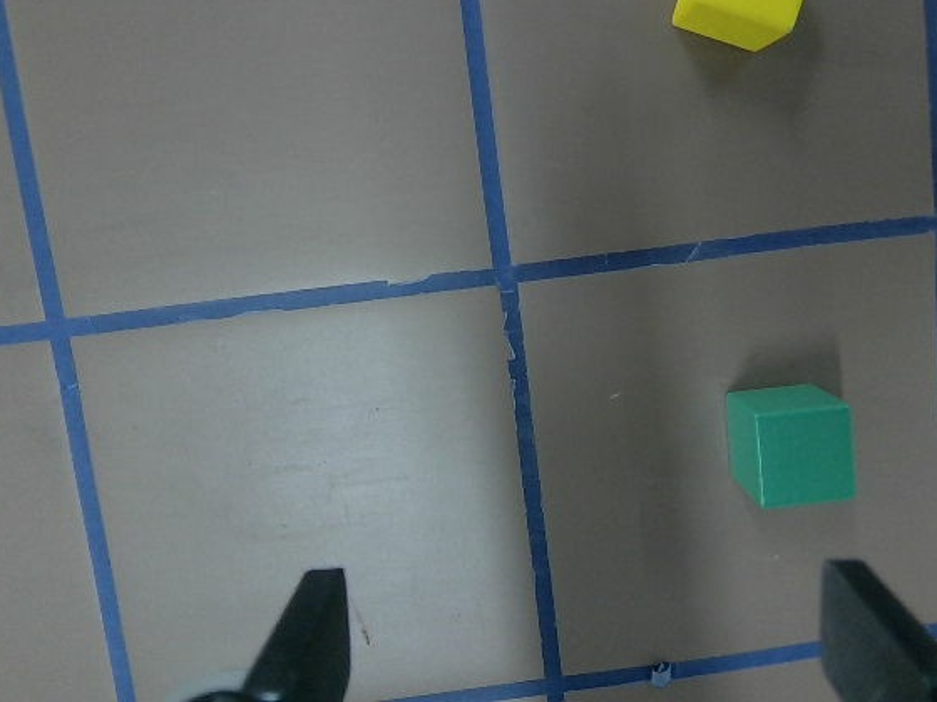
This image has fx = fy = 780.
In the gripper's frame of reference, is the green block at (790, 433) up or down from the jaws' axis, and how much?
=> 3.3 centimetres down
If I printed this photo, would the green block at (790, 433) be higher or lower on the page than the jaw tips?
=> higher
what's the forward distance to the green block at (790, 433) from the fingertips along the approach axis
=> about 22.7 centimetres
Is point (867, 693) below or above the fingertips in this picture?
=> below
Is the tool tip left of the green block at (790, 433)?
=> yes
